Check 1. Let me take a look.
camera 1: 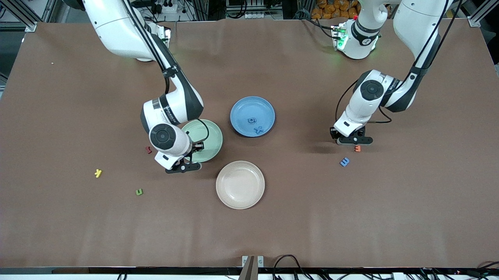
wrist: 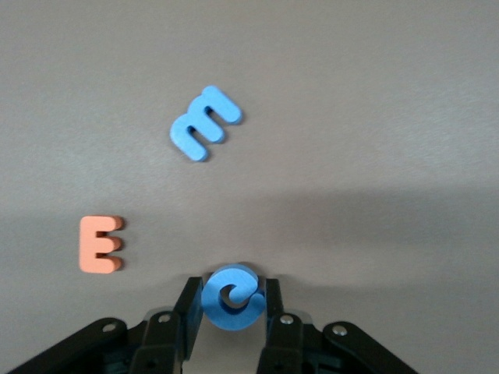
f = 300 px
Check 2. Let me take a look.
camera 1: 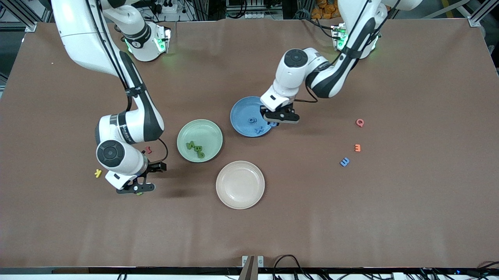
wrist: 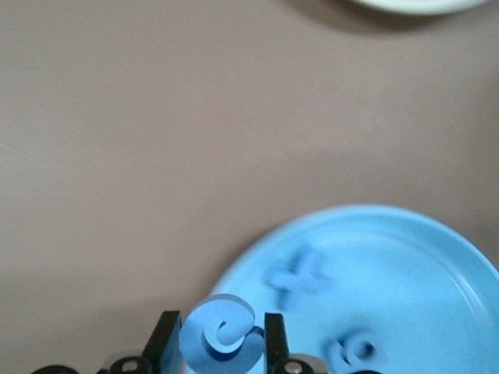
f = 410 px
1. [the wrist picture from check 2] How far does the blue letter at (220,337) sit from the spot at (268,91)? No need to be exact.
Measured point to point, the spot at (268,91) and the blue letter at (220,337) are 148 mm apart.
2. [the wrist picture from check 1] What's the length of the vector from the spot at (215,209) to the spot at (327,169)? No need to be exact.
The distance from the spot at (215,209) to the spot at (327,169) is 66 mm.
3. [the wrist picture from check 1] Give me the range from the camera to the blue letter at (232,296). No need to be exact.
The blue letter at (232,296) has a depth from the camera of 153 mm.
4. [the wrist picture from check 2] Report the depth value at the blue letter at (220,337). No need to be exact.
The blue letter at (220,337) is at a depth of 152 mm.
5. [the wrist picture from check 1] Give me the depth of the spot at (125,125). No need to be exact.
Looking through the camera, the spot at (125,125) is about 170 mm away.
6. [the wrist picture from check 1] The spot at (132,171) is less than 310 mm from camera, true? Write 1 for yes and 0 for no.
1
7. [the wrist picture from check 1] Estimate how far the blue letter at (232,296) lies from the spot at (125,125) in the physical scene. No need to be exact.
From the spot at (125,125) to the blue letter at (232,296) it is 111 mm.
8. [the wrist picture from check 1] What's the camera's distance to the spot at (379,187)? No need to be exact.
The z-distance from the camera to the spot at (379,187) is 164 mm.
